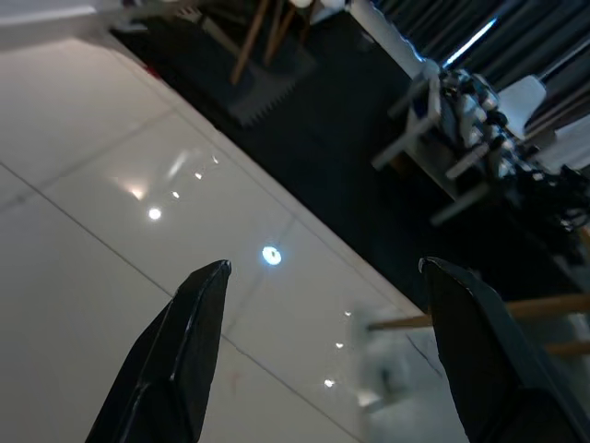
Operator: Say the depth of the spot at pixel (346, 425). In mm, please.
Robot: 1101 mm.
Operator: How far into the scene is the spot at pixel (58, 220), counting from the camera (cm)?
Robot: 98.4 cm.
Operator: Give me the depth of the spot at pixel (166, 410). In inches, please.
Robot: 2.8 in.
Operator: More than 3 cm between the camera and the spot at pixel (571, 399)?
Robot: Yes.
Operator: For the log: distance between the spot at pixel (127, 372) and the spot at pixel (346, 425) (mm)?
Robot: 1202 mm.
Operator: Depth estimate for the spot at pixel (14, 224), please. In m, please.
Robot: 0.918 m.
